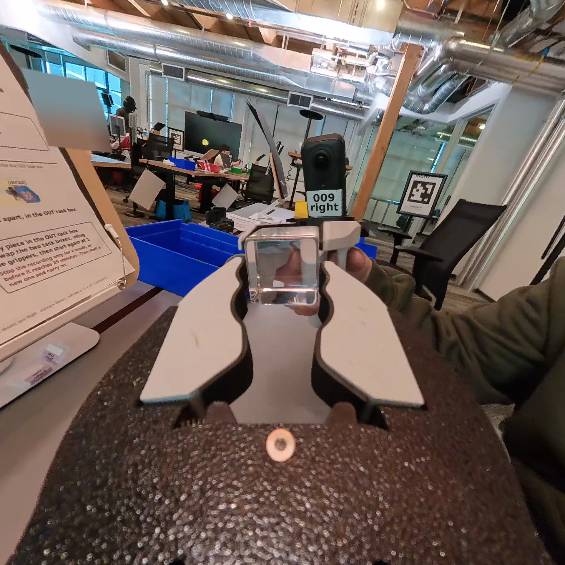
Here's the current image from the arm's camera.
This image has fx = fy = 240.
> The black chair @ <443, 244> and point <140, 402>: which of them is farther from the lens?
black chair @ <443, 244>
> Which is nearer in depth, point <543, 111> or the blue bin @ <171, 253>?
blue bin @ <171, 253>
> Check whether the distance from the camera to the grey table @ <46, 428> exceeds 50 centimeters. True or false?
False.
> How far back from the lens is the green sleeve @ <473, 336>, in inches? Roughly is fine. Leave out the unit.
14
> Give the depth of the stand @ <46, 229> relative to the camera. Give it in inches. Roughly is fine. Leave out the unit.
10
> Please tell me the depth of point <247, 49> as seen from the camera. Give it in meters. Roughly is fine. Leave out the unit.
4.45
